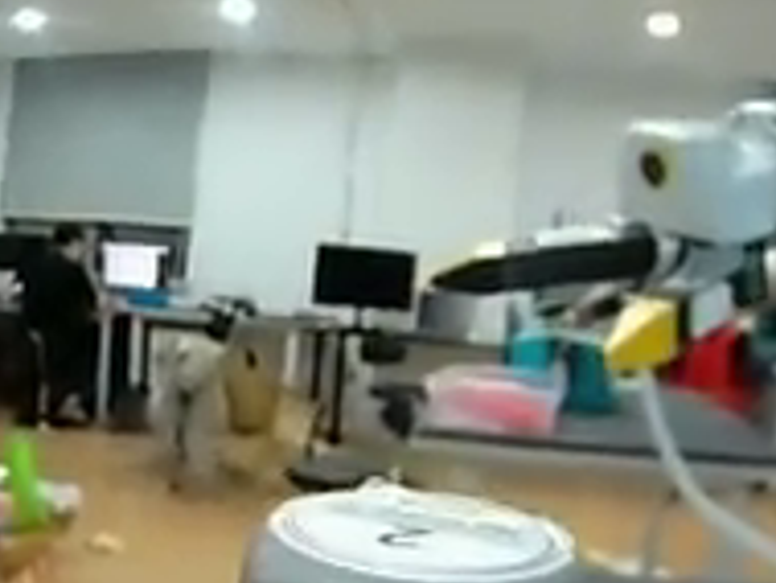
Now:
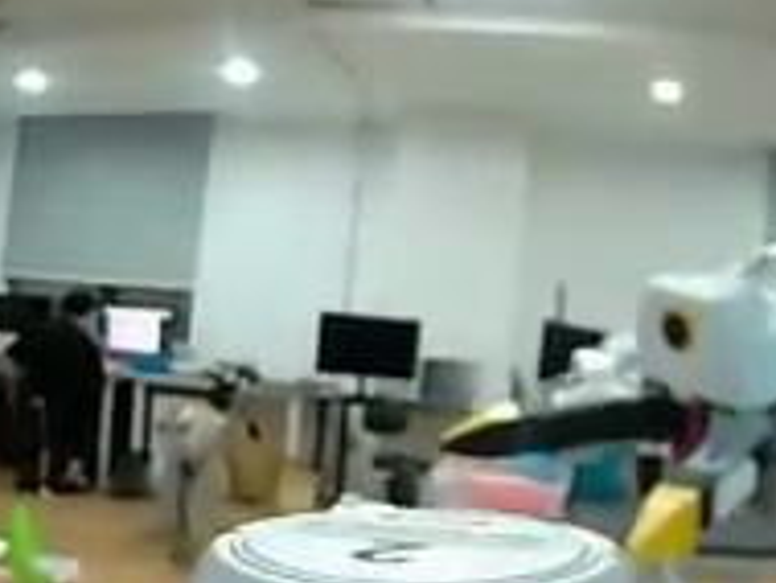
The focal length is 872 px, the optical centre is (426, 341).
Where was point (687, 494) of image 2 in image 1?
[663, 306]
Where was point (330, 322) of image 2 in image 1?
[327, 254]
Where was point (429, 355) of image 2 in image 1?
[425, 287]
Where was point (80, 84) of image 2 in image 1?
[76, 23]
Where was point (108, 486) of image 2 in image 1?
[107, 421]
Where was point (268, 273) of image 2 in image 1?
[266, 207]
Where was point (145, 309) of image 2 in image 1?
[142, 246]
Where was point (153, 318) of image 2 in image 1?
[151, 253]
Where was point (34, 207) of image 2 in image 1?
[32, 146]
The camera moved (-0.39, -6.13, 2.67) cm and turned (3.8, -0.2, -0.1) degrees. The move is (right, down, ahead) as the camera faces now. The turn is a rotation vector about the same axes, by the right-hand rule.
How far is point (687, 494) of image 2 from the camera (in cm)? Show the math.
Match in image 1: (663, 306)
Lens distortion: too large to triangulate
Depth by eye ≈ 38.9 cm
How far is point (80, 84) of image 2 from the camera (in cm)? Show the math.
Match in image 1: (76, 23)
Lens distortion: too large to triangulate
Depth by eye ≈ 480.1 cm
